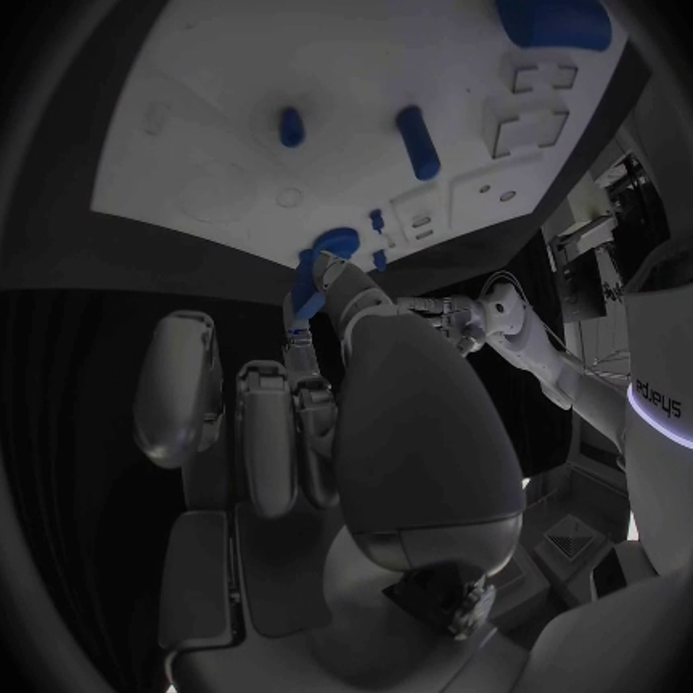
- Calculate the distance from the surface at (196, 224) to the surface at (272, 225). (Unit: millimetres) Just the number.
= 75
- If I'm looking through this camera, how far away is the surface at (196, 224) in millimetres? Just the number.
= 154
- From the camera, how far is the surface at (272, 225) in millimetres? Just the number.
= 201
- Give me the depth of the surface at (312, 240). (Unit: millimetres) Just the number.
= 253
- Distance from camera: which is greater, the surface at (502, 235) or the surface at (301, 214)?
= surface at (502, 235)
